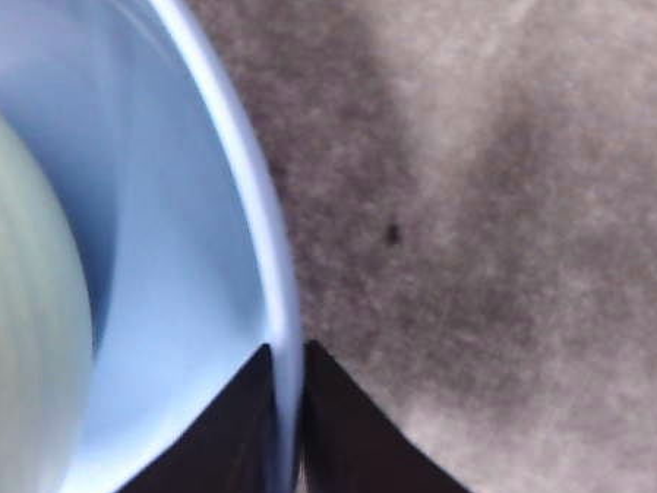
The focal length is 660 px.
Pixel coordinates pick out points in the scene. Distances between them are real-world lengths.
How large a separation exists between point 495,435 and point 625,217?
1.71 inches

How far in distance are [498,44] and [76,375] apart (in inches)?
3.62

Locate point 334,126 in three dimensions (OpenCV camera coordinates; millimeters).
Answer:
(1, -22, 119)

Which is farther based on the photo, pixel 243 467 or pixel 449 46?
pixel 449 46

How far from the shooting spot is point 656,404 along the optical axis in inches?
4.18

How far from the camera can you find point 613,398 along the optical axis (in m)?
0.11

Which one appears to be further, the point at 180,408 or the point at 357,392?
the point at 180,408

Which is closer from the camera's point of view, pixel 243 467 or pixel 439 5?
pixel 243 467

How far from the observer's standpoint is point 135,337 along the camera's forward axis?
146 millimetres

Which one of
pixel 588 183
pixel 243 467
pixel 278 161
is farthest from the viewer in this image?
pixel 278 161

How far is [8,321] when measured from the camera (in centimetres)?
9.9

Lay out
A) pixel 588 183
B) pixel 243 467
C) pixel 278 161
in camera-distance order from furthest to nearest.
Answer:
pixel 278 161
pixel 588 183
pixel 243 467

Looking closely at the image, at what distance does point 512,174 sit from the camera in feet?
0.35

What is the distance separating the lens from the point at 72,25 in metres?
0.14

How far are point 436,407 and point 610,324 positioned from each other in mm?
33

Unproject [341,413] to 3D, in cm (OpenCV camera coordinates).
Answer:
(0.2, 2.4, 9.5)

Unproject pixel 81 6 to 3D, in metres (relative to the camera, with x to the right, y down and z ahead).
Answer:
(-0.052, -0.050, 0.133)

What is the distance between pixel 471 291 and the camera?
4.51 inches

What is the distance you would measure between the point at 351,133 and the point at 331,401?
0.155ft

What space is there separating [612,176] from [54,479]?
4.16 inches

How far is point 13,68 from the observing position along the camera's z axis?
0.15 meters

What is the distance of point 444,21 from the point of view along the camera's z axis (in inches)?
4.21

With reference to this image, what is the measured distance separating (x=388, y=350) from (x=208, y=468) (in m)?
0.05
